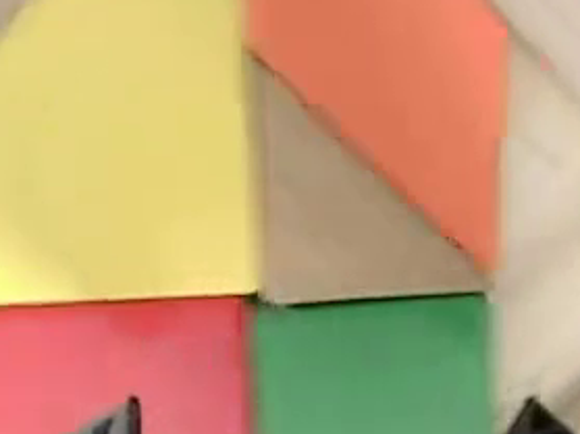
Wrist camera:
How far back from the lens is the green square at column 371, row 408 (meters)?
0.146
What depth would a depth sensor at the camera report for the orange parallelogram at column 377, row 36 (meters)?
0.132
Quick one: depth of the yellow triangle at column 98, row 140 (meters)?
0.136
